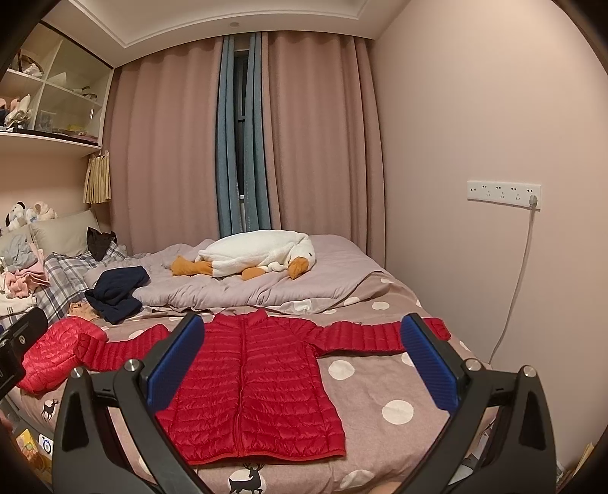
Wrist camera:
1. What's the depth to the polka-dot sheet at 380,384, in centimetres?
Around 46.3 cm.
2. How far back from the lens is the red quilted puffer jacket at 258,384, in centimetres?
I'd estimate 44.4 cm.
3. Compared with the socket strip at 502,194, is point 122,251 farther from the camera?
yes
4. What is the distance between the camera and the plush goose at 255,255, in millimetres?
The camera is 1064 mm from the plush goose at 255,255.
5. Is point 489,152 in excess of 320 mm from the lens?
yes
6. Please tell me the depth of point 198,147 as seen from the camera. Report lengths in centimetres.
It's 148.9 cm away.
